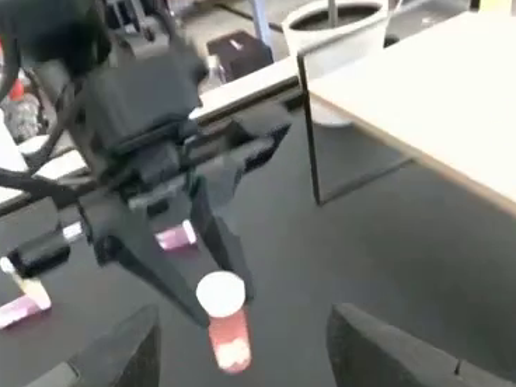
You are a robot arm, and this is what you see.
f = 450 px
Operator: How far must you still advance to be level with the white round cap at x=220, y=295? Use inches.
Robot: 5.1
